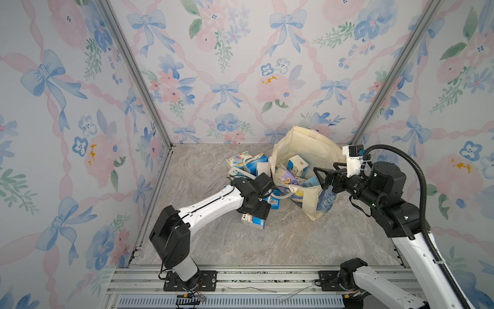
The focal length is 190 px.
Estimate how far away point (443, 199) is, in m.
0.678
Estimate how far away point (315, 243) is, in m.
0.857
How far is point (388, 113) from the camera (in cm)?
96.0
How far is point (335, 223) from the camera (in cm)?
91.4
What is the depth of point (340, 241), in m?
0.861
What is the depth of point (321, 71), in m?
0.923
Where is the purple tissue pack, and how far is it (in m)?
(289, 178), 0.822 m
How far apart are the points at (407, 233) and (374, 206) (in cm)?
9.4
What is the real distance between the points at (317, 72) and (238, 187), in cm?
71.8
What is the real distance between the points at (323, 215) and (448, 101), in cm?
63.3
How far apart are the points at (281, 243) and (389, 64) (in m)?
0.956
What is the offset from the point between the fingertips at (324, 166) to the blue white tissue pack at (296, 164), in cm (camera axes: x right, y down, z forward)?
-2.0, -0.5, 32.4
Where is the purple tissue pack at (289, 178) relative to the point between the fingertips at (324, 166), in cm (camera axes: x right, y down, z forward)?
-8.3, 5.5, 16.8
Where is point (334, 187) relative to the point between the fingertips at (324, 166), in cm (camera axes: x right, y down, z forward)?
-0.3, 6.2, -8.5
